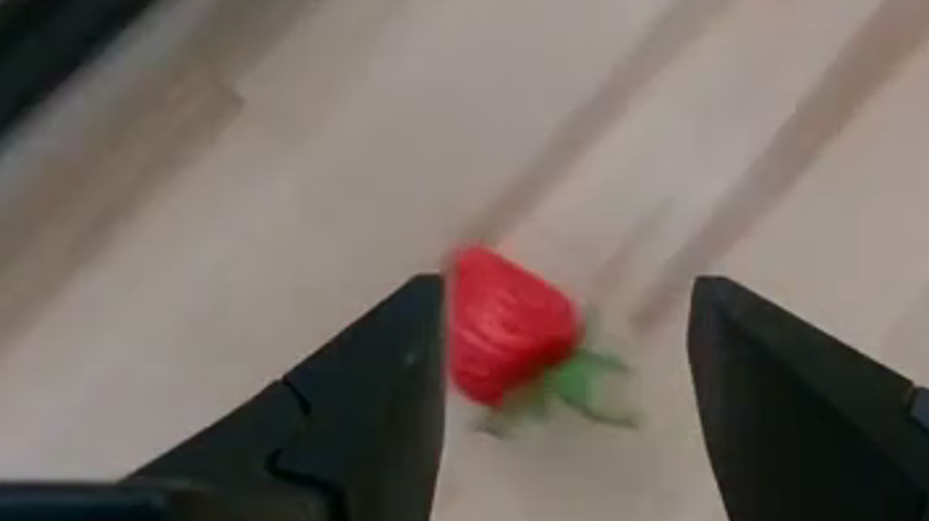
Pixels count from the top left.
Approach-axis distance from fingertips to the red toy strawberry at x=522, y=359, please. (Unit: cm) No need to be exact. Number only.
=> 7
